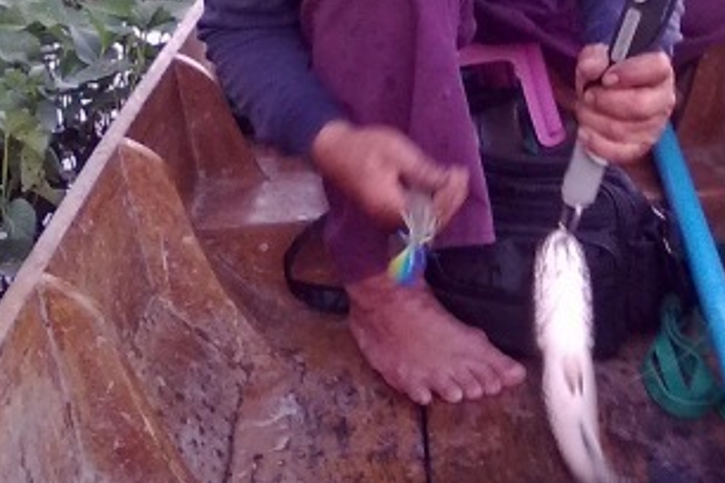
- Let me know the depth of the purple pants.
A) 6.46 meters
B) 1.99 meters
C) 2.94 meters
D) 4.36 meters
- B
- Let me know the depth of point column 510, row 93.
A) 0.72 meters
B) 1.30 meters
C) 4.24 meters
D) 2.35 meters
- D
- Let me know the depth of the fishing lure @ column 413, row 240.
A) 0.91 meters
B) 4.16 meters
C) 0.42 meters
D) 1.94 meters
- D
- Let me know the depth of point column 408, row 178.
A) 3.51 meters
B) 6.42 meters
C) 11.75 meters
D) 1.92 meters
- D
- Let me know the depth of point column 631, row 292.
A) 3.42 meters
B) 2.16 meters
C) 1.36 meters
D) 5.42 meters
- B
- Let me know the depth of point column 337, row 361.
A) 3.36 meters
B) 1.40 meters
C) 2.17 meters
D) 5.22 meters
- C
- Q: distance between the fishing lure @ column 413, row 240 and the purple pants @ column 434, row 13?
A) 0.46 meters
B) 0.65 meters
C) 0.32 meters
D) 0.23 meters
- D
